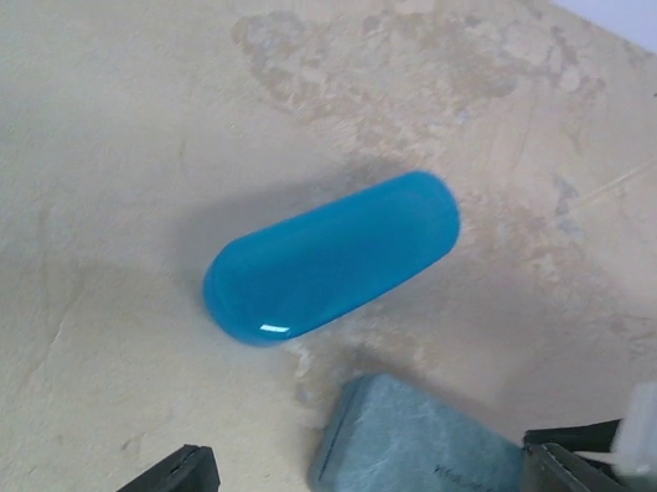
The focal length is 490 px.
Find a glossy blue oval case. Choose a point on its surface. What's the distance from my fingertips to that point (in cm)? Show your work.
Where the fingertips would meet: pixel (370, 470), depth ~ 9.5 cm
Glossy blue oval case: pixel (289, 278), depth ~ 22.9 cm
Forward = object depth - fingertip depth = 22.9 - 9.5 = 13.4 cm
Right of the fingertips ~ -3.6 cm
Down from the fingertips ~ -4.4 cm
Total distance = sqrt(forward**2 + right**2 + down**2) = sqrt(13.4**2 + (-3.6)**2 + (-4.4)**2) = 14.6 cm
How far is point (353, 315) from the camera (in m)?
0.283
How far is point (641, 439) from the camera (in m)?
0.156
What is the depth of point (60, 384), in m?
0.206
